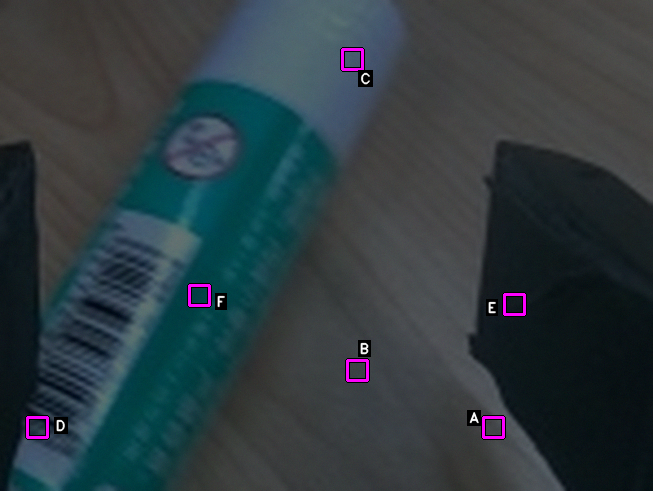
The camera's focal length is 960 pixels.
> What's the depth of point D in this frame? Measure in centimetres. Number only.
10.7
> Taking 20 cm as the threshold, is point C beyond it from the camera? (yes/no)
No
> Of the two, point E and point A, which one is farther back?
point A
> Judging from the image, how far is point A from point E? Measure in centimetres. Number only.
3.5
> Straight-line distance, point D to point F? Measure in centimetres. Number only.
2.4
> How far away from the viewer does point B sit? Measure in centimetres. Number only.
12.9
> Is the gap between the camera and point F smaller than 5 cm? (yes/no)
No
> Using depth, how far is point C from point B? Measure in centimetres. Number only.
4.2
